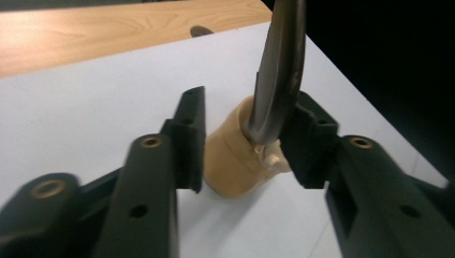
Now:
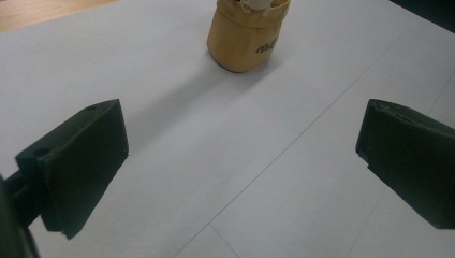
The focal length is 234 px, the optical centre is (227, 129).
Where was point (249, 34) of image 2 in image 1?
[257, 178]
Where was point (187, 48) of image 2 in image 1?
hidden
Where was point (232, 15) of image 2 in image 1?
[243, 157]
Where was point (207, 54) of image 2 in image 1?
hidden
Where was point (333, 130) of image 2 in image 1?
out of view
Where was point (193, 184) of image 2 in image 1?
out of view
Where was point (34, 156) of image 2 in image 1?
on the gripper
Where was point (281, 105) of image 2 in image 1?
[271, 246]
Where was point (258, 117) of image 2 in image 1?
out of view
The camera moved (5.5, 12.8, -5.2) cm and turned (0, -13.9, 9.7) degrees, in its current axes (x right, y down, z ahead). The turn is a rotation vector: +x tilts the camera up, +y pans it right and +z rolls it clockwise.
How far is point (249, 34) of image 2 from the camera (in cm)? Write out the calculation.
Same point in image 1: (257, 178)
Lens distortion: small
Without the rotation = (257, 178) rotated by (0, 13.9, -9.7) degrees = (326, 170)
Shift in y = 170 − 34 = 136 px
Pixels from centre = 170 − 129 = 41 px
Depth = (focal length × move down − pixels from centre × move ahead) ÷ shift = (234 × 12.8 − 41 × (-5.2)) ÷ 136 = (2995.2 − (-213.2)) ÷ 136 = 3208.4 ÷ 136 = 23.6 cm
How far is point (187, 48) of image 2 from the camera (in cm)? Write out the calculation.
Same point in image 1: hidden, so can't triangulate
Depth by eye ≈ 28.8 cm
